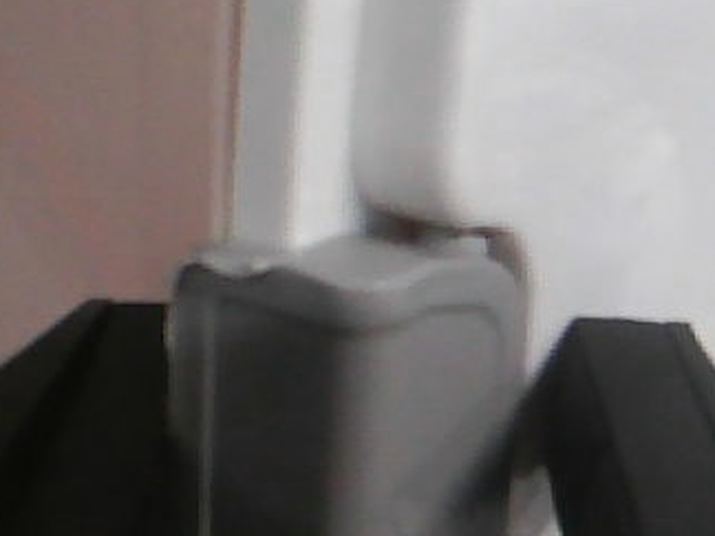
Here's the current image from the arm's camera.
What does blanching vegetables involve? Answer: Briefly boiling, then cooling in ice water
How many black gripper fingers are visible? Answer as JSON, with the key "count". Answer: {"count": 2}
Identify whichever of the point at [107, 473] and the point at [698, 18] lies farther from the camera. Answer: The point at [698, 18]
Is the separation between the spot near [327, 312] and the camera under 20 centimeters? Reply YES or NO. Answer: YES
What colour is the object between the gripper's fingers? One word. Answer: Grey
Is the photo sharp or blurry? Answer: The photo is blurry, with soft edges and little fine detail.
